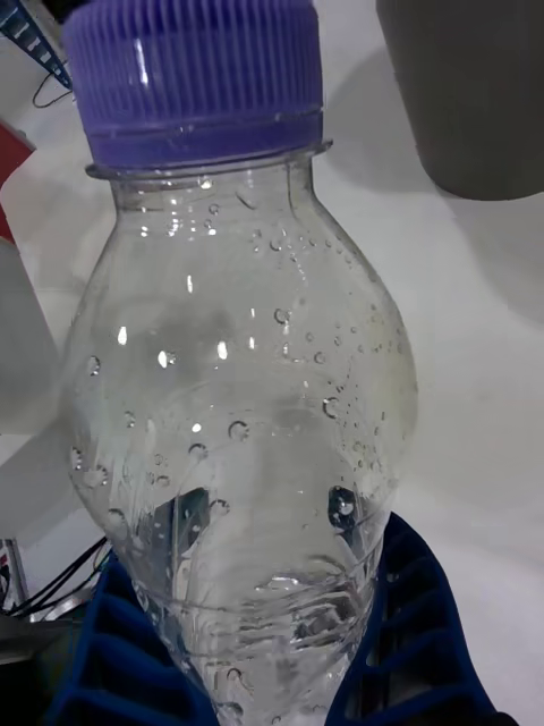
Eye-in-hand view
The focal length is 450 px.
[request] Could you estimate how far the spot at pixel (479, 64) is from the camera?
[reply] 0.263 m
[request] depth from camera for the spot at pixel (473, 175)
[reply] 0.360 m
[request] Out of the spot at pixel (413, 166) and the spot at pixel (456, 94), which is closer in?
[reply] the spot at pixel (456, 94)
